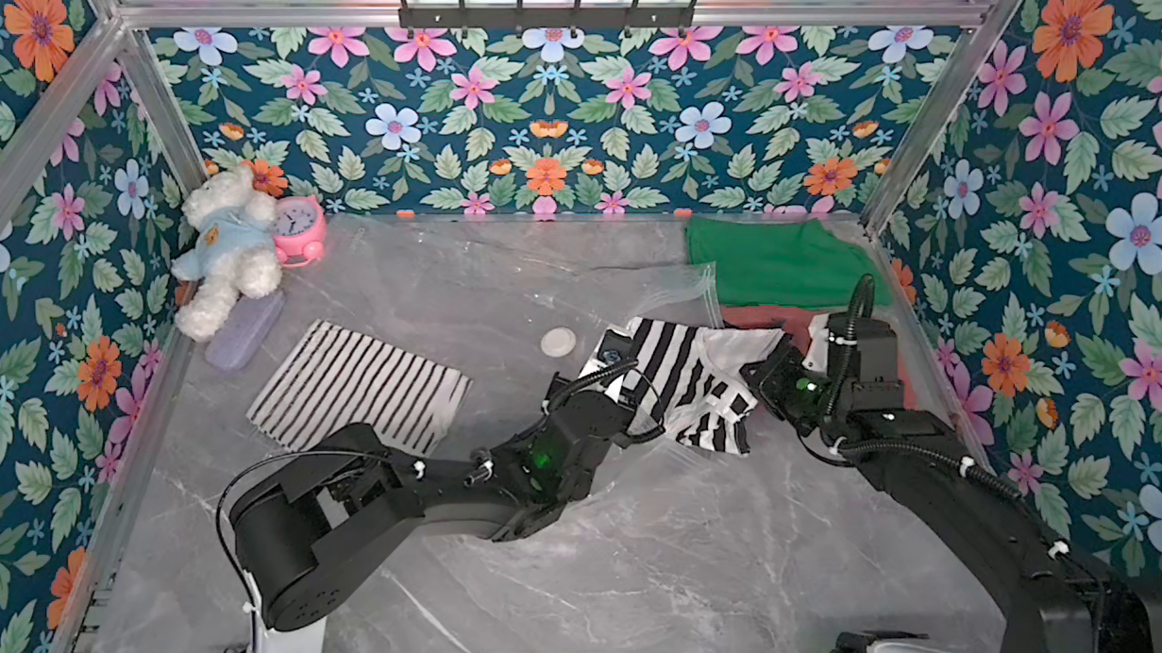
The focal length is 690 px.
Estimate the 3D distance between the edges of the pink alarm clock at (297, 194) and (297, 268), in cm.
13.7
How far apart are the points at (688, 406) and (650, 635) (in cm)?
28.7
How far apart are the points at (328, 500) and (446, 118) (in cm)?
72.1
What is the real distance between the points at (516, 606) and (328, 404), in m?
0.380
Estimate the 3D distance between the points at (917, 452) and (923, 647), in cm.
18.0
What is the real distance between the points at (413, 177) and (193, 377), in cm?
47.3
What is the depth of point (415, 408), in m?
0.984
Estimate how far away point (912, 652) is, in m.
0.608
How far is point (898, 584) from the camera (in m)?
0.837
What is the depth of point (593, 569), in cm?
85.5
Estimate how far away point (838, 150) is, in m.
1.158
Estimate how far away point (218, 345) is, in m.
1.025
